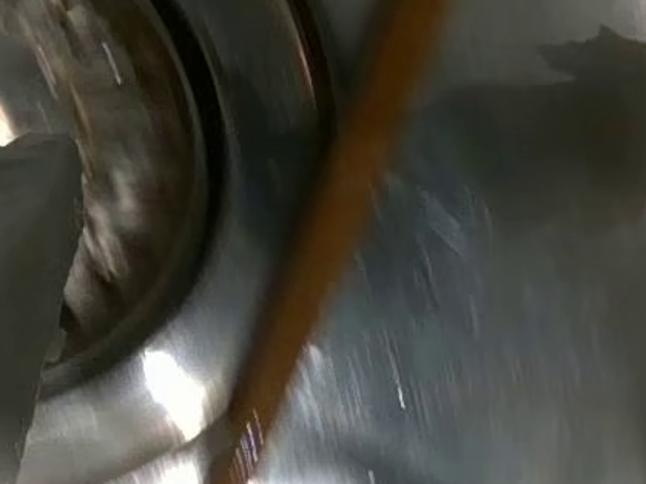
1. is the camera less than 100 mm away from the spot at pixel (446, 40)
no
2. is the camera less than 300 mm away from the spot at pixel (238, 145)
yes
3. is the camera less than 300 mm away from the spot at pixel (117, 73)
yes
4. is the camera less than 90 mm away from the spot at pixel (358, 409)
no
5. is the camera less than 200 mm away from the spot at pixel (87, 344)
yes
6. is the camera less than 300 mm away from the spot at pixel (287, 440)
yes
7. How far does the spot at pixel (602, 111) lie from the point of view of this shot in millimeters?
159
